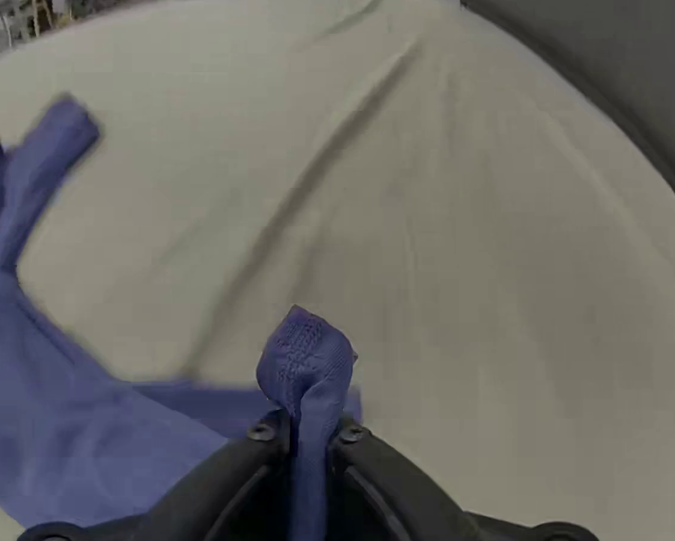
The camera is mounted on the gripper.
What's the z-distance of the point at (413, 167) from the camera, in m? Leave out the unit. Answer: 0.310
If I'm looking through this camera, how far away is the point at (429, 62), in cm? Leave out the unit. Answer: 47.5
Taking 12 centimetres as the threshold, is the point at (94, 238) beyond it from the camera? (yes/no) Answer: yes
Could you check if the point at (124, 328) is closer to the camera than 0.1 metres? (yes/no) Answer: no
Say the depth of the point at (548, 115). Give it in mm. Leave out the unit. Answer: 425
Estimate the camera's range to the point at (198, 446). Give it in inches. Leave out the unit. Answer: 6.1
